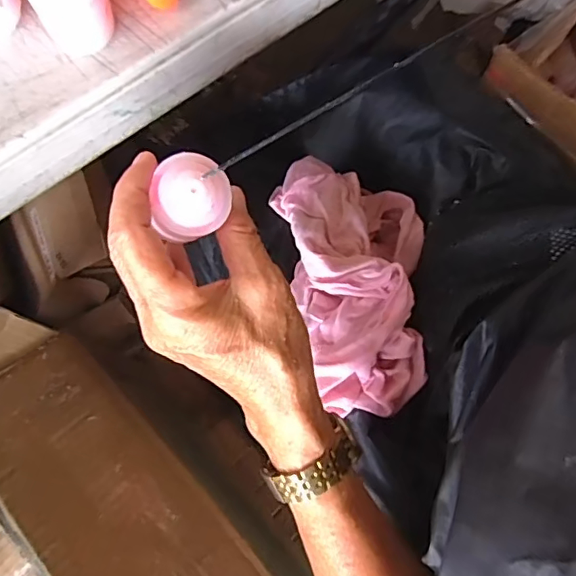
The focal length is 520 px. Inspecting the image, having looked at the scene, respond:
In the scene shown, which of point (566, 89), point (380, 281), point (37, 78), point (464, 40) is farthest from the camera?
point (464, 40)

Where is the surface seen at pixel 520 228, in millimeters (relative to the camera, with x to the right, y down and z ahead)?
(157, -41, 367)

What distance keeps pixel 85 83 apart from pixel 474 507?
27.4 centimetres

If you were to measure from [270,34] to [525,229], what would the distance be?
0.696ft

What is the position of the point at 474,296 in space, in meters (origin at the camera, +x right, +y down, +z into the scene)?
(0.122, 0.005, 0.355)

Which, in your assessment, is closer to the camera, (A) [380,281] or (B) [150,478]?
(A) [380,281]

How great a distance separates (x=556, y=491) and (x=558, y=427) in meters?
0.02

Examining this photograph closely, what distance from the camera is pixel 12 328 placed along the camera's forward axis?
1.395ft

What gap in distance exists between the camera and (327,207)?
418mm

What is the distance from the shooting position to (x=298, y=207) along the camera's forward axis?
41.6 cm

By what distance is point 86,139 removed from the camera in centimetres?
28.8

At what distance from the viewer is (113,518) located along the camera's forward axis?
416 millimetres

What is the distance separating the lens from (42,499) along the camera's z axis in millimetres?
406

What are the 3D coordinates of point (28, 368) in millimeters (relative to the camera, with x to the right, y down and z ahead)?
(-235, 73, 459)

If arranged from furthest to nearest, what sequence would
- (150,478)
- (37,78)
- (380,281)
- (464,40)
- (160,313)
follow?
(464,40) → (150,478) → (380,281) → (37,78) → (160,313)

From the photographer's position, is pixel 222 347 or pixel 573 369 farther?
pixel 222 347

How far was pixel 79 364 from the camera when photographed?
47.0cm

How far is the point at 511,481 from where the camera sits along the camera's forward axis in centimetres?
20.5

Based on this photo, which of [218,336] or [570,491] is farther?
[218,336]

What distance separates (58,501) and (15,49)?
33.2 centimetres

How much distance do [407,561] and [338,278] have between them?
186 millimetres

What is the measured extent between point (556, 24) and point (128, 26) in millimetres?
454

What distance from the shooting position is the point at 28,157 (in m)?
0.27
